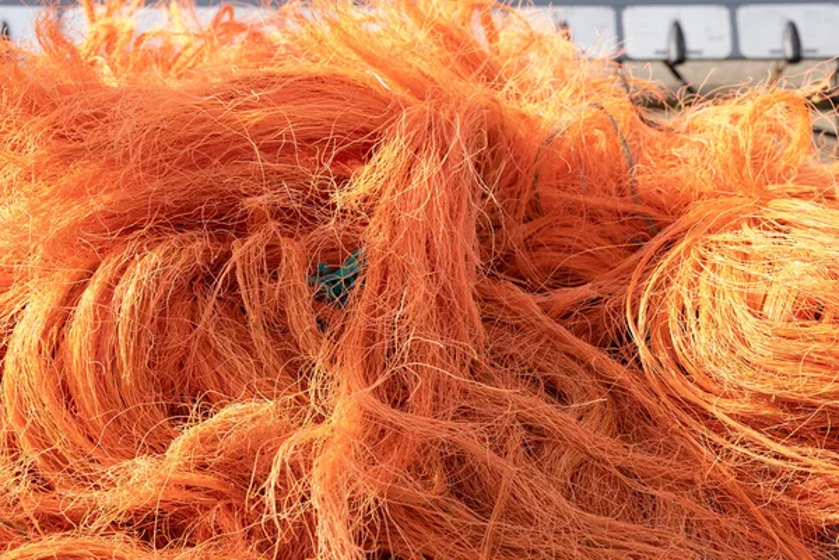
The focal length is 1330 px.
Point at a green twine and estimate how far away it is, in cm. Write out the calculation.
Pixel: (337, 279)
Edges: (319, 296), (360, 258)
Apparent span = √((360 − 319)² + (296 − 258)²) = 56 px
Actual span ≈ 7.0 cm
Distance from the camera = focal length × actual span ÷ apparent span = 1330 × 7.0 ÷ 56 = 166.2 cm
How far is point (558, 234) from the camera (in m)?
1.83
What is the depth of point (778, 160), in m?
1.95
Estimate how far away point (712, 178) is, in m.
1.83
